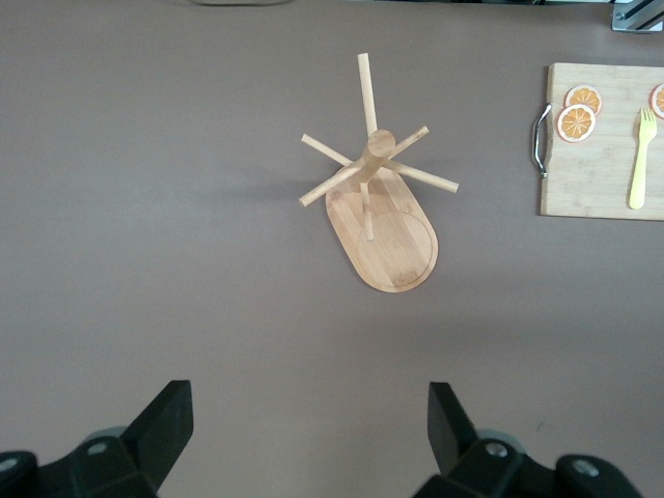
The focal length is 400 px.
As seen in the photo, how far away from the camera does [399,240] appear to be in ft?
2.083

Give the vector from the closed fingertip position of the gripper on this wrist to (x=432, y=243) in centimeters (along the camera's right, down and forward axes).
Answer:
(16.4, -7.8, 47.3)

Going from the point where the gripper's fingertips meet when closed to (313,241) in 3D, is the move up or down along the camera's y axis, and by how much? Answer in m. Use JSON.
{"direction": "up", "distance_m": 0.082}

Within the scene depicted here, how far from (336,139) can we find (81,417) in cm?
60.5

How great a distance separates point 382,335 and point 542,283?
0.904 feet

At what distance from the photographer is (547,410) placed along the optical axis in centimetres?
66.4

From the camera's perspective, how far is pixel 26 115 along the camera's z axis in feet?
2.027

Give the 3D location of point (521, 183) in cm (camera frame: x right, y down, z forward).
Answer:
(30.1, -11.4, 64.7)

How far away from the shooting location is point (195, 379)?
25.38 inches

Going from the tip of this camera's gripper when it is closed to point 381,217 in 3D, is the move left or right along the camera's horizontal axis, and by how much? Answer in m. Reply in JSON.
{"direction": "right", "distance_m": 0.083}

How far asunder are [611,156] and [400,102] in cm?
34.5

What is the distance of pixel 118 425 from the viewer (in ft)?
2.111

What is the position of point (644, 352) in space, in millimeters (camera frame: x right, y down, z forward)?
(517, 165, 665)

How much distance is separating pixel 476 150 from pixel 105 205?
1.952 feet

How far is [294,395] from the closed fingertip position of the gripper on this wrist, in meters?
0.518

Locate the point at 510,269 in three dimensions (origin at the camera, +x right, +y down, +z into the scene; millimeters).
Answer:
(286, 26, 652)

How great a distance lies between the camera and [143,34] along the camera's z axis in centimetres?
61.9

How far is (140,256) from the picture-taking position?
633mm

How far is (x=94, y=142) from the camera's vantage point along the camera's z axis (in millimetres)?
623

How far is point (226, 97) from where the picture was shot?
627 millimetres

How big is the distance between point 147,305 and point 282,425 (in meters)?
0.291

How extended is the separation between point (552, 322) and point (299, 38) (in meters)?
0.612
